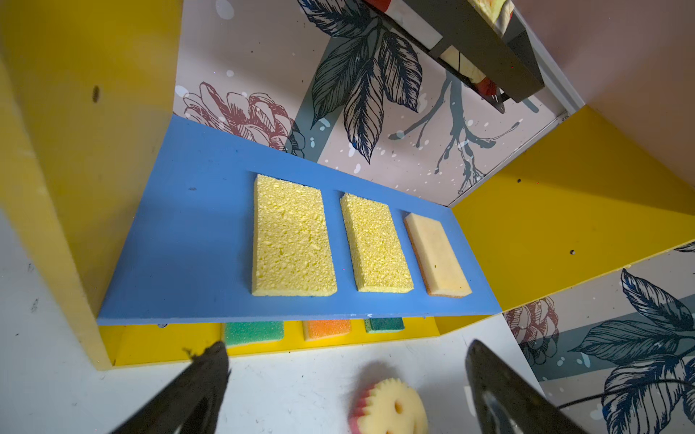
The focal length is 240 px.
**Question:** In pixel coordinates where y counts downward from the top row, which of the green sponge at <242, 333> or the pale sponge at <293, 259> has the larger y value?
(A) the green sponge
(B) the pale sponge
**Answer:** (A)

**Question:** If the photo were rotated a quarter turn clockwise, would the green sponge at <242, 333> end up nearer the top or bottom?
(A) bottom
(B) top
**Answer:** (B)

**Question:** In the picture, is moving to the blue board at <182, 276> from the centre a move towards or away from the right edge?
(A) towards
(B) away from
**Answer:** (B)

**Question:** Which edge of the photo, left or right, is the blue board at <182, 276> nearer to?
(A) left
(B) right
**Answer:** (A)

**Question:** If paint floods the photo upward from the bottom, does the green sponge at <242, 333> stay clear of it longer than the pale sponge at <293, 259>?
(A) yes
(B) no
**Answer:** (B)

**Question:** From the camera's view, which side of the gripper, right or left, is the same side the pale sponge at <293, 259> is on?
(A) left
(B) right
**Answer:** (A)

